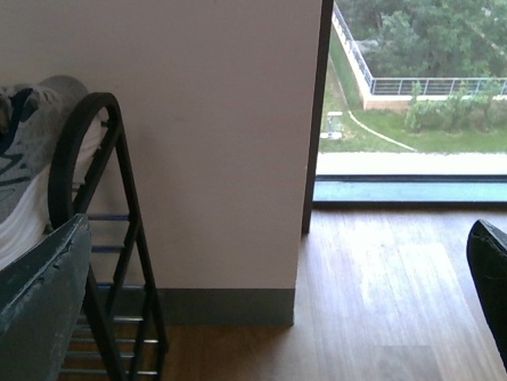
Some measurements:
gripper-frame offset to the shoe rack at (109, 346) (centimetres; count right and down and forward as positive):
[-14.0, +34.0, +20.3]
